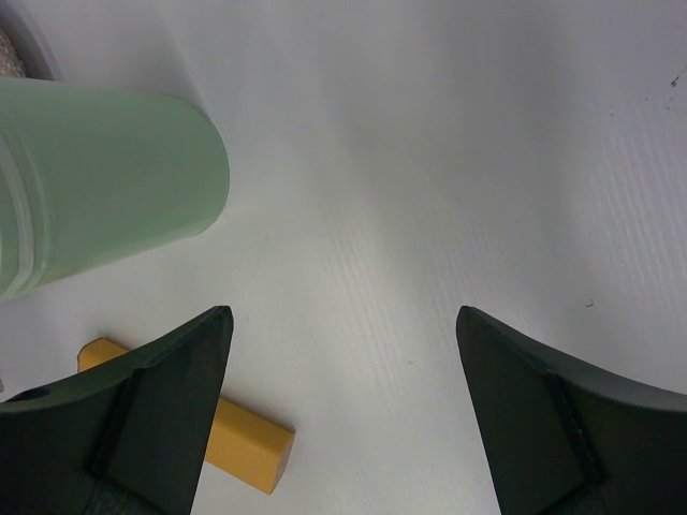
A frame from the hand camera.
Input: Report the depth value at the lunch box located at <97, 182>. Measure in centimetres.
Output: About 19.8 centimetres.
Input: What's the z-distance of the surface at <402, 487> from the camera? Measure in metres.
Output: About 0.322 metres.
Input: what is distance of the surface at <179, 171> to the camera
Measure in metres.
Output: About 0.250 metres.
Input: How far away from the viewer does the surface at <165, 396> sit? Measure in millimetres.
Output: About 98 millimetres.
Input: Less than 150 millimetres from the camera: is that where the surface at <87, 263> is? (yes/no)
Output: No.
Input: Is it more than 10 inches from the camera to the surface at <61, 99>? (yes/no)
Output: No.
